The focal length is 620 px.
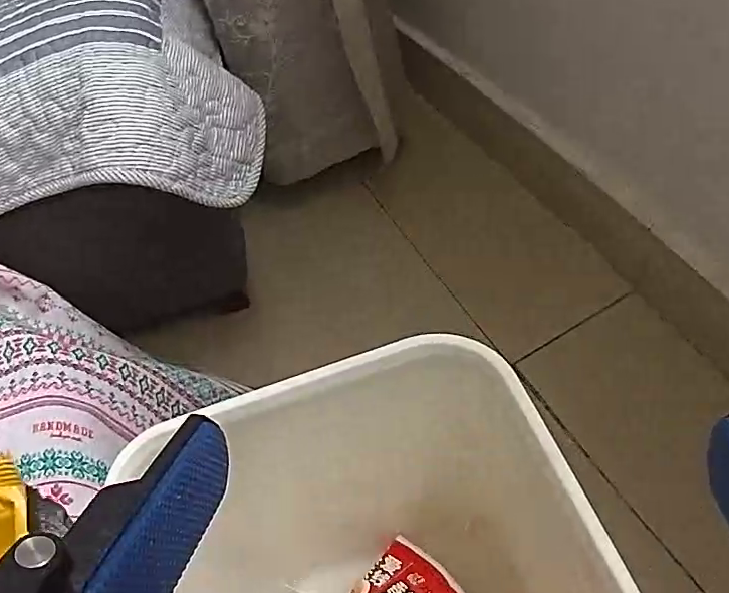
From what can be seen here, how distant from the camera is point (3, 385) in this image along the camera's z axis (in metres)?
0.353

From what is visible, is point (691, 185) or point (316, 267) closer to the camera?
point (691, 185)

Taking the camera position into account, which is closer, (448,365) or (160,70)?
(448,365)

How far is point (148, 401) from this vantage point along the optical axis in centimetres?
41.7

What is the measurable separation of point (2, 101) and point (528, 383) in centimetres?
54.3

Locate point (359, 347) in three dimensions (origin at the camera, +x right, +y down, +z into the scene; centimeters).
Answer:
(-0.5, 5.3, 65.2)

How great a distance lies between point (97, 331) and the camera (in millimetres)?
494

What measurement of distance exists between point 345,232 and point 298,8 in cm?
27.5

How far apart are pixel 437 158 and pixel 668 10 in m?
0.427

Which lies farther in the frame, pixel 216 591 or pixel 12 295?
pixel 12 295

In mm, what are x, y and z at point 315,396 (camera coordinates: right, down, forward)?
(-26, 52, 320)

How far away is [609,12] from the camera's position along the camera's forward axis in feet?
1.579

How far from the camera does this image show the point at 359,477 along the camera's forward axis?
38.6 centimetres

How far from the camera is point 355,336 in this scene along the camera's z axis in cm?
66.0

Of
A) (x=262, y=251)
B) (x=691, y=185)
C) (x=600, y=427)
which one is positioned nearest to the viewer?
(x=691, y=185)

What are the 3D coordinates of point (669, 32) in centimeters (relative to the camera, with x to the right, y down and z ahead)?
(24.2, -21.5, 42.6)

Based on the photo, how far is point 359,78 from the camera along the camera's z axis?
2.193 feet

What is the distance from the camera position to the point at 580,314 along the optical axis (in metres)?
0.622

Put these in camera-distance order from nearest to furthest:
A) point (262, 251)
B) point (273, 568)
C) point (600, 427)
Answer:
point (273, 568) → point (600, 427) → point (262, 251)

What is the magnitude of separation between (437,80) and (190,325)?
1.564ft

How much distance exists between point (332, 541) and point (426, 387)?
0.597 ft

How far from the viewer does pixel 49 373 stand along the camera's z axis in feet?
1.170

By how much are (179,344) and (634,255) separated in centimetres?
51.3
